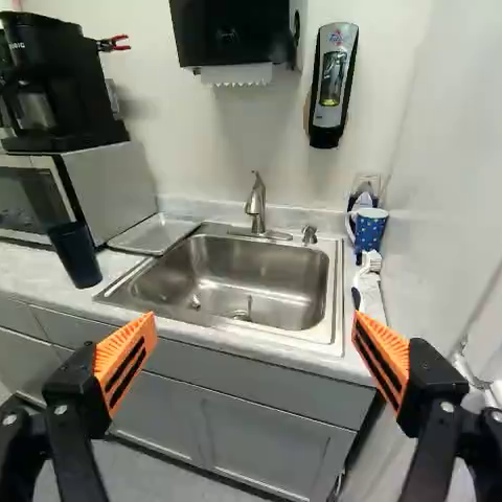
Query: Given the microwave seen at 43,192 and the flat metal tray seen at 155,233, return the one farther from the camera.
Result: the flat metal tray
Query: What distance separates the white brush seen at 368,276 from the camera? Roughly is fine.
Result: 68 cm
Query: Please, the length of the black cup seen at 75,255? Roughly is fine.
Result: 17 cm
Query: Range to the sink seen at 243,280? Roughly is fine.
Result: 95 cm
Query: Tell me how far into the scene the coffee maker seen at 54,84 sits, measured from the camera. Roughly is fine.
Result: 67 cm
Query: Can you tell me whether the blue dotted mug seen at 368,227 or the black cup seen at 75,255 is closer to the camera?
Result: the black cup
